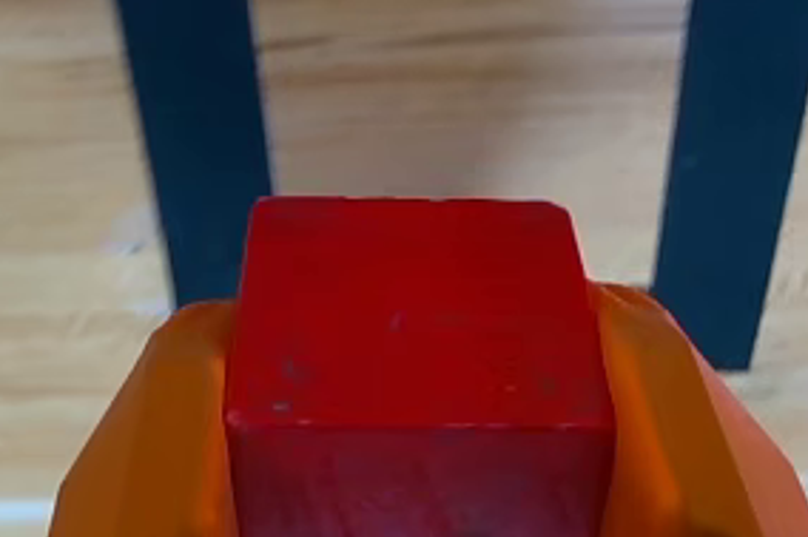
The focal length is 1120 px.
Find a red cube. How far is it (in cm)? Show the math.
Location: (419, 410)
Endpoints: (223, 411), (613, 411)
Apparent span = 613 - 223 = 390 px
Physical span ≈ 4.0 cm
Depth = focal length * physical span / apparent span = 1120 * 4.0 / 390 = 11.5 cm
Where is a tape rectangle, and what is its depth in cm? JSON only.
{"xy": [752, 38], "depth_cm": 16.2}
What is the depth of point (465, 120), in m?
0.171
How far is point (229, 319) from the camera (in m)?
0.129
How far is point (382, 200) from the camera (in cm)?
13.6
